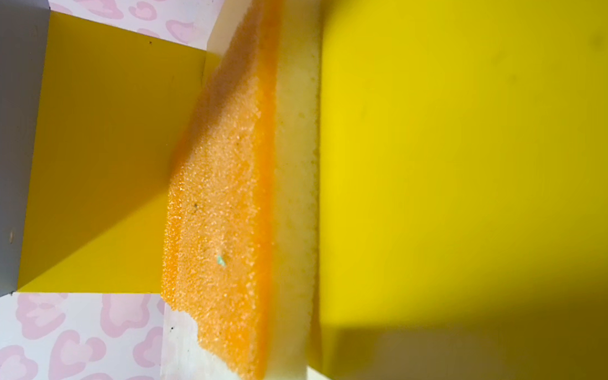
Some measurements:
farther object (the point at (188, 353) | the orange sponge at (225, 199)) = The point at (188, 353).
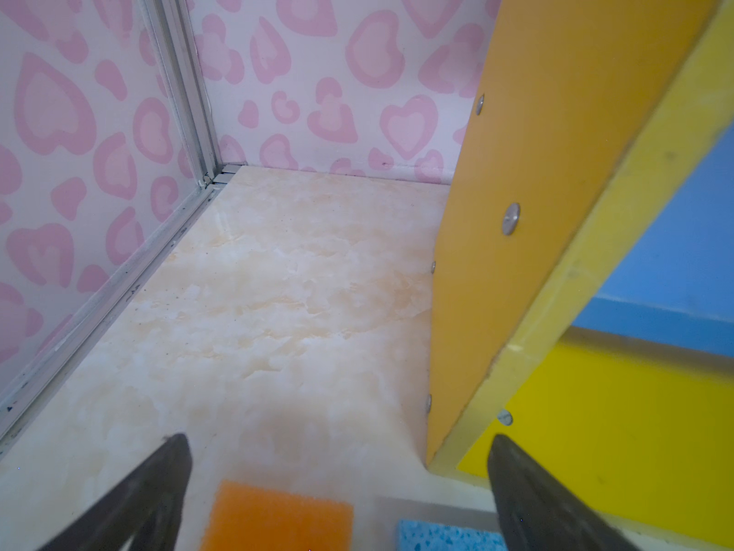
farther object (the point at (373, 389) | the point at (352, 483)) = The point at (373, 389).
